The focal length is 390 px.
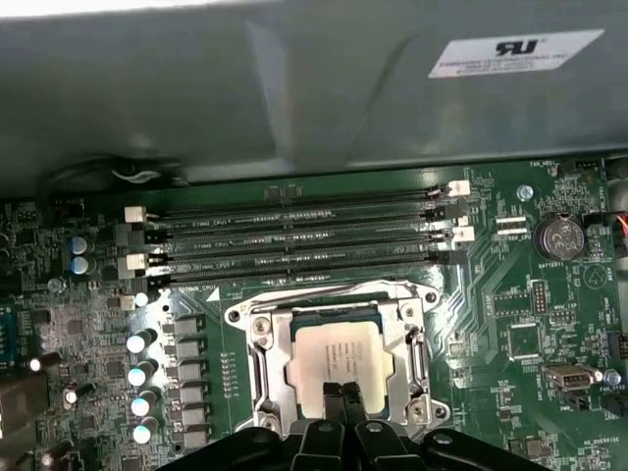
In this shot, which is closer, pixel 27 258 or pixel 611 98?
pixel 611 98

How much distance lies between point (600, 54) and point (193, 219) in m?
0.157

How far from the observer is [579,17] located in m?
0.069

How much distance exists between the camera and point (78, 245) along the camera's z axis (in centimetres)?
17.4

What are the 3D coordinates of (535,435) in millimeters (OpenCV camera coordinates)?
(109, 95, 189)

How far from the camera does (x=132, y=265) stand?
16.4cm

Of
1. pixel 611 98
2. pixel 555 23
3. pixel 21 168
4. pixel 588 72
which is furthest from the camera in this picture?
pixel 21 168

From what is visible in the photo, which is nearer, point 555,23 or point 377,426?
point 555,23

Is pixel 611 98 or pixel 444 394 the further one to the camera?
pixel 444 394

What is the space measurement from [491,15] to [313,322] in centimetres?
14.0

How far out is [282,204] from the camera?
0.606ft

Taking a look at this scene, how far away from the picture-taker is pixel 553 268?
0.191 metres

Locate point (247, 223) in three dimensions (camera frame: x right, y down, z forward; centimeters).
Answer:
(-3.1, -0.8, 18.4)

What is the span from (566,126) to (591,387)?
132mm

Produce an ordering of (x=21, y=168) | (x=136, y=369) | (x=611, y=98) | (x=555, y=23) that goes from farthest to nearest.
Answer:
(x=136, y=369) → (x=21, y=168) → (x=611, y=98) → (x=555, y=23)

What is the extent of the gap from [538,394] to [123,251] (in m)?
0.213

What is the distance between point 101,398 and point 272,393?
0.081 m

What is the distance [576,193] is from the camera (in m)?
0.192

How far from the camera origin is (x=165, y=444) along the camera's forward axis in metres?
0.182

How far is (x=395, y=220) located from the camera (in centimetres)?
18.5

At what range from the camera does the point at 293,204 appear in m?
0.185

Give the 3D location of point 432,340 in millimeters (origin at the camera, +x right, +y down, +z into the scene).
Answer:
(58, 48, 187)

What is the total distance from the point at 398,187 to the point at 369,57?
0.369 feet
